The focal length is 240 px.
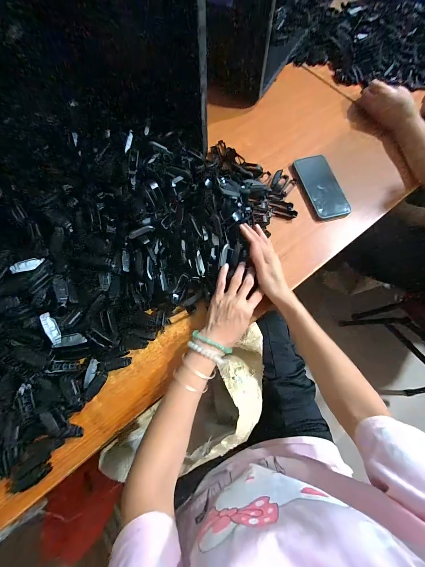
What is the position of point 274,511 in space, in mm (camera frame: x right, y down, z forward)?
(60, 222, 238)

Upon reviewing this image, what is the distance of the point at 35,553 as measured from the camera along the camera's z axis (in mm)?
940

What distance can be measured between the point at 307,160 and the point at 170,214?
1.189 feet

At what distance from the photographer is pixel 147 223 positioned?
431 millimetres

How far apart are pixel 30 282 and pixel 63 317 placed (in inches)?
2.87

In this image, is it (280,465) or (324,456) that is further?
(324,456)

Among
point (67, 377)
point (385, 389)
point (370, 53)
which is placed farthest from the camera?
point (385, 389)

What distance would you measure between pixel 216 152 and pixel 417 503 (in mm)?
641

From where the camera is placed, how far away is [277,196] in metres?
0.534

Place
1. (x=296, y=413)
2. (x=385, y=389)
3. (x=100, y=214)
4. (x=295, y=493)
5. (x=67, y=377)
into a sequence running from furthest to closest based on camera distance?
(x=385, y=389) > (x=296, y=413) > (x=100, y=214) > (x=67, y=377) > (x=295, y=493)

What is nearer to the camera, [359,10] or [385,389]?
[359,10]

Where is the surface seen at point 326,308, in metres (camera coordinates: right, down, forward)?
(0.495, 0.107, 1.059)

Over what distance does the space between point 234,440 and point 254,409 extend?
0.203 ft

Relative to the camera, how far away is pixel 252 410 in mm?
416

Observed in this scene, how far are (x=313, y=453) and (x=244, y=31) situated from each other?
33.75 inches

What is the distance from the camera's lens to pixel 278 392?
0.501 meters

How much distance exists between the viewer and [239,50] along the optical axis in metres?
0.553

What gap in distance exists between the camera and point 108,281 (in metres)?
0.398

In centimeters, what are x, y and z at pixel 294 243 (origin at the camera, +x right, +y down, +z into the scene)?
(16.9, -8.2, 50.2)

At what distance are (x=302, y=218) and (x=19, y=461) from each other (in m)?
0.632

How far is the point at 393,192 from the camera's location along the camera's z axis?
0.525 meters

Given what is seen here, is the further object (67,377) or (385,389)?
(385,389)

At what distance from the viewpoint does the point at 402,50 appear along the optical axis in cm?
66.2
